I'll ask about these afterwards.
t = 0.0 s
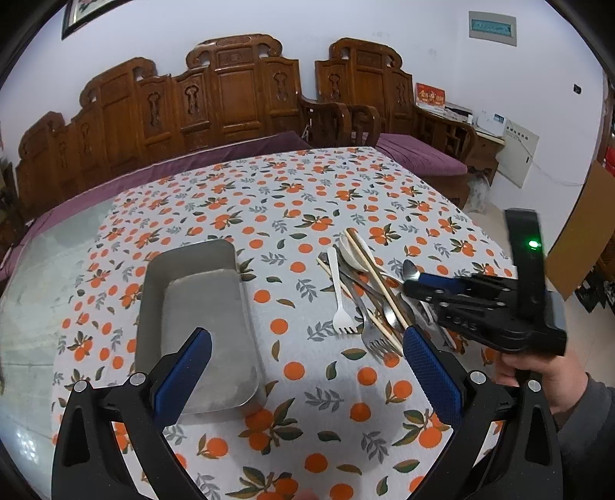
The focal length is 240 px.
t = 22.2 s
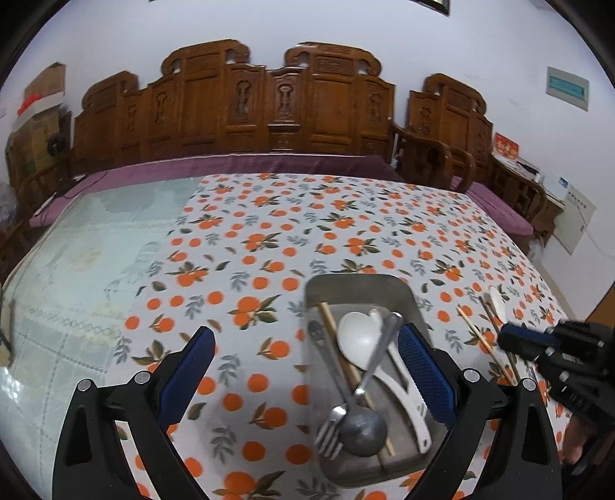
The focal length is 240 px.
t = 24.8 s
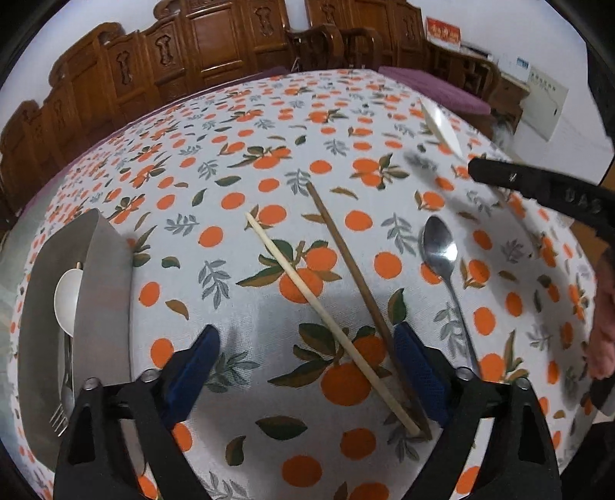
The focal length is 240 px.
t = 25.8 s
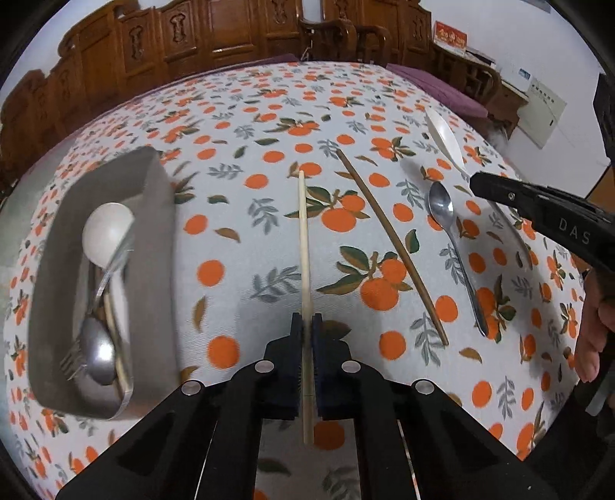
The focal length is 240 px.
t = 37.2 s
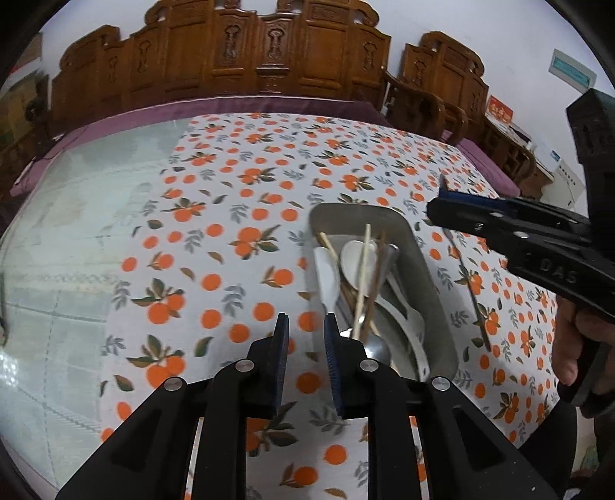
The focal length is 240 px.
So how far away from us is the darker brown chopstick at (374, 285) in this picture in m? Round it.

approx. 0.25 metres

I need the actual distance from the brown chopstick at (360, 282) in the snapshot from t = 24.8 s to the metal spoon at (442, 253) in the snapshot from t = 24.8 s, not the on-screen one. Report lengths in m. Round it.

approx. 0.06 metres

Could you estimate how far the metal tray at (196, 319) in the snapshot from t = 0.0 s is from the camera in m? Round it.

approx. 0.26 metres

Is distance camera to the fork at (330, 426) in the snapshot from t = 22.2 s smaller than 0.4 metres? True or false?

true

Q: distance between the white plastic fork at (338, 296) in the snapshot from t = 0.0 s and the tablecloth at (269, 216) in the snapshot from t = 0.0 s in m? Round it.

approx. 0.21 metres

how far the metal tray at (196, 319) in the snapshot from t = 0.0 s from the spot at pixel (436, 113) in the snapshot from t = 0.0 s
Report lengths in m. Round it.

approx. 1.83 metres

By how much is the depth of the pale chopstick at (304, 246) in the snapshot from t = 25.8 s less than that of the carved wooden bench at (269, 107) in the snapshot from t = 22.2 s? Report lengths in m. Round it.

0.85 metres

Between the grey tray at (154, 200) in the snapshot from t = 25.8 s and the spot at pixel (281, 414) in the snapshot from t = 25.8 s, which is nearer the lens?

the spot at pixel (281, 414) in the snapshot from t = 25.8 s

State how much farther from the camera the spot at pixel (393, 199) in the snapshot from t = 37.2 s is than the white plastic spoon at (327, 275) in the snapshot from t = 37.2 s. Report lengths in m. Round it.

approx. 0.13 metres

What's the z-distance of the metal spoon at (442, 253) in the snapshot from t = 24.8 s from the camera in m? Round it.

approx. 0.15 metres

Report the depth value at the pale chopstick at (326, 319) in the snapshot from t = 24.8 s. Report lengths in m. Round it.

approx. 0.14 metres

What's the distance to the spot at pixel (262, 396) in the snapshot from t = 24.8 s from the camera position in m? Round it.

approx. 0.12 metres

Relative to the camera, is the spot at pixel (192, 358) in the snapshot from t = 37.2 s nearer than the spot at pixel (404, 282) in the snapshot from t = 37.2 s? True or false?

true

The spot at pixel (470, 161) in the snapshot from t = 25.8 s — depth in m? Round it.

approx. 0.25 metres

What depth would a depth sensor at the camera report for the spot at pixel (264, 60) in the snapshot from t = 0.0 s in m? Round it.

approx. 0.92 metres

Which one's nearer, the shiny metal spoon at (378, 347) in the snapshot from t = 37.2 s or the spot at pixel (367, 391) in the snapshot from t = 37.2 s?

the spot at pixel (367, 391) in the snapshot from t = 37.2 s

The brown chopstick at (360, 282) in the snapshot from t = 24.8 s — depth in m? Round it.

approx. 0.15 metres

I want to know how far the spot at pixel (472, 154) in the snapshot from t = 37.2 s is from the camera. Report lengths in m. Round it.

approx. 0.93 metres

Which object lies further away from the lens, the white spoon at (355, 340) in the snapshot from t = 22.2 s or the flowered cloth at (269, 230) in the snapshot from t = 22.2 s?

the flowered cloth

